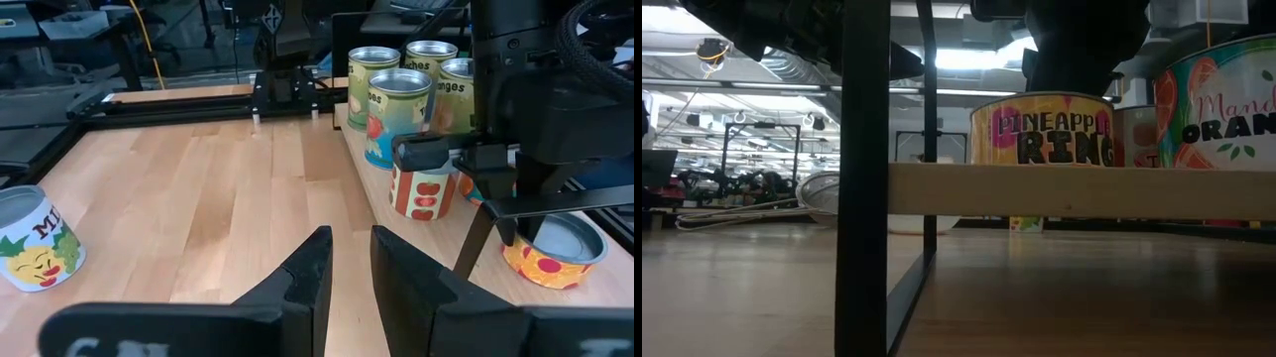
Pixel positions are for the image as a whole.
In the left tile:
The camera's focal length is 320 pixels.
[request] Is the gripper going to be short of the yellow label seen at x=375, y=103 even after moving 50 cm in the direction it points? Yes or no?
[reply] no
[request] Give the vertical distance between the gripper's pointing direction and the yellow label seen at x=375, y=103 in the hand-mounted camera view.
[reply] 1.7 cm up
[request] Is the yellow label seen at x=375, y=103 right of the gripper or left of it?
[reply] right
